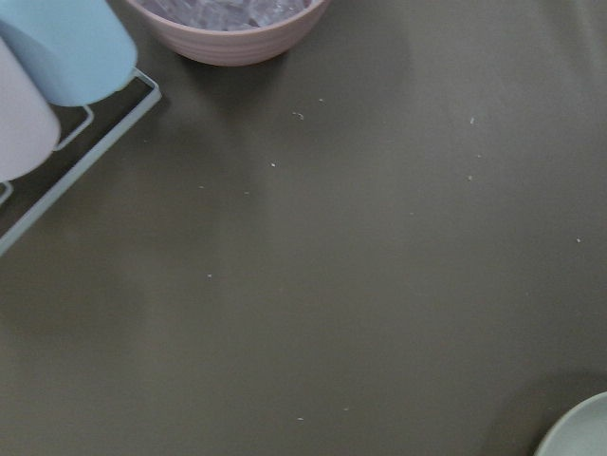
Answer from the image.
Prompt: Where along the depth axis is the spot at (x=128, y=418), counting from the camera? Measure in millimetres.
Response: 327

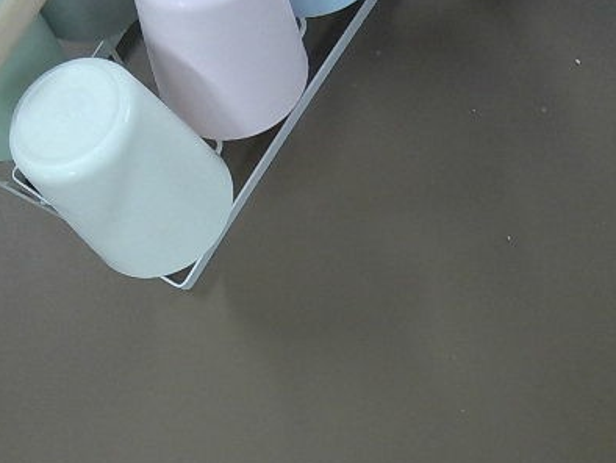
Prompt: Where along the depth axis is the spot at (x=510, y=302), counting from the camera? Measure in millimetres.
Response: 406

